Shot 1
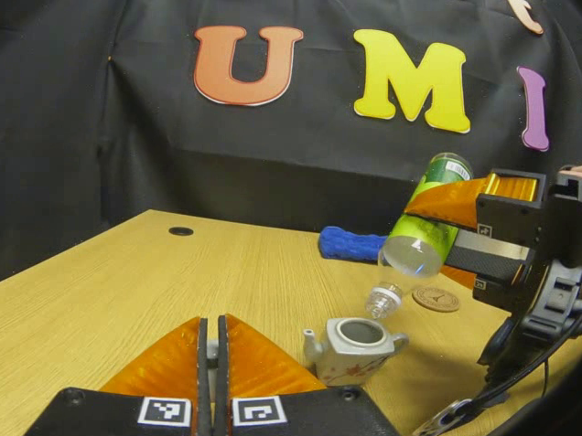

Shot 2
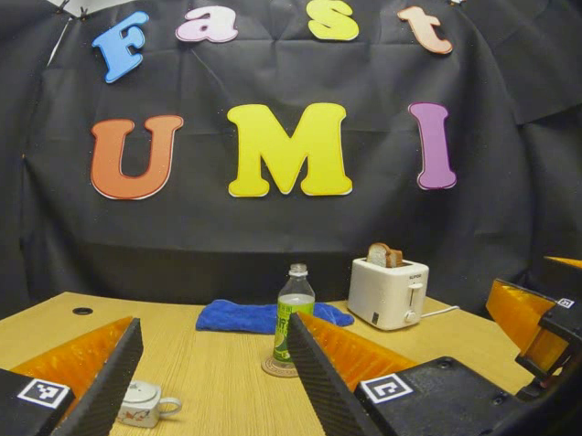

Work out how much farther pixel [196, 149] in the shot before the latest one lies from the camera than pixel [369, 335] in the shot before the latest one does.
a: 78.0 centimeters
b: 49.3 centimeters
b
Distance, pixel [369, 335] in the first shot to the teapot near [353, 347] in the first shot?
3.2 centimeters
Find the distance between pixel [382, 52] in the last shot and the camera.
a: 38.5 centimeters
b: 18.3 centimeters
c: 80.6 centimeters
c
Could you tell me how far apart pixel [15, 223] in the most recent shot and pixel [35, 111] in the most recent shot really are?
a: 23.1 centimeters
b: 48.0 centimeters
b
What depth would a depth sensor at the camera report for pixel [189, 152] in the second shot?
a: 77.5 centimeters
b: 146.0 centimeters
a
